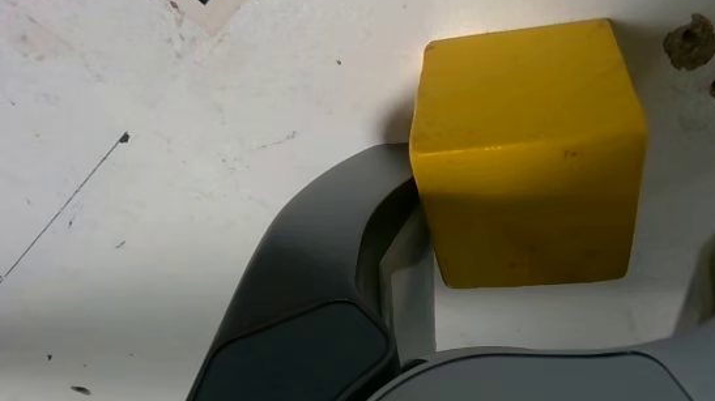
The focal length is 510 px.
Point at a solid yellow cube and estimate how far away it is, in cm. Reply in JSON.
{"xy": [530, 135], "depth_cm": 8.4}
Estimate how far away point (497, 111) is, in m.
0.091
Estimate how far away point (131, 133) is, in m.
0.140
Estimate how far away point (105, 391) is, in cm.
27.3
